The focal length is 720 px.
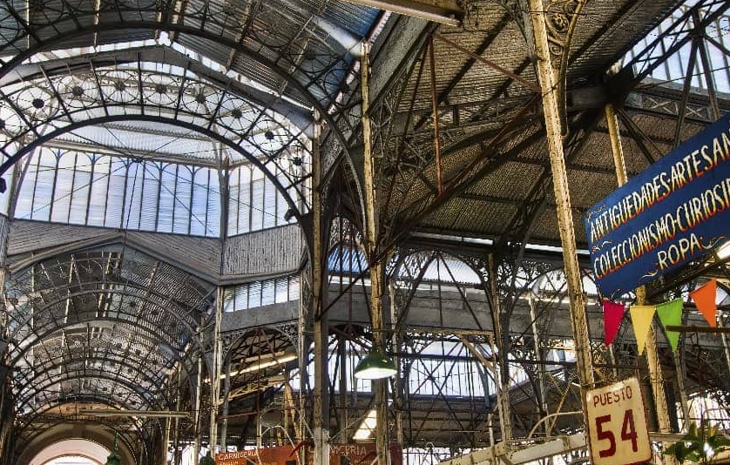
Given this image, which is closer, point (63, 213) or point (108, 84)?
point (108, 84)

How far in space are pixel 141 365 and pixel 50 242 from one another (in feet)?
47.8

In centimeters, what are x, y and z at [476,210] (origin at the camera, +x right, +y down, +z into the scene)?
(333, -66, 2129)

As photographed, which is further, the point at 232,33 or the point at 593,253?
the point at 232,33

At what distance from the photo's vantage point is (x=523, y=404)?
3918cm

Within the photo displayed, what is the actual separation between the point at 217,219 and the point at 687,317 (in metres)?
21.1

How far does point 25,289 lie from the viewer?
3232 cm

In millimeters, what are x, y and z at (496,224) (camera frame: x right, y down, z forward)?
(4002, -253, 21861)

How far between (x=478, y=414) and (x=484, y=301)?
24.6 feet

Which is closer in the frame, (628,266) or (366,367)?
(628,266)

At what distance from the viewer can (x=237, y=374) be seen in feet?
117

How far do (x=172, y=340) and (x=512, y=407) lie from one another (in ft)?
55.8

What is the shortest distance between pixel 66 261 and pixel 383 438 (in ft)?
76.9

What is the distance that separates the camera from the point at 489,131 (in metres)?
17.6

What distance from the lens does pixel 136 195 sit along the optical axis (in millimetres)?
34800

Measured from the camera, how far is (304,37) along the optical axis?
18.3 meters

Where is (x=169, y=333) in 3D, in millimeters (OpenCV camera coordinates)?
(-9580, 4979, 35717)

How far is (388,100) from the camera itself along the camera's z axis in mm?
15480

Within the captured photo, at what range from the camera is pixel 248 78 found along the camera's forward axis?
21322 millimetres

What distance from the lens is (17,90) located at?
2034 cm

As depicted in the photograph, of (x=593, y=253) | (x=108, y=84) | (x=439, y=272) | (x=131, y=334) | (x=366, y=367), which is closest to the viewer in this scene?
(x=593, y=253)

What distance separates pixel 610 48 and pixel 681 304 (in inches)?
366

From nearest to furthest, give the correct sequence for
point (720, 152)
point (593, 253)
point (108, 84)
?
point (720, 152), point (593, 253), point (108, 84)
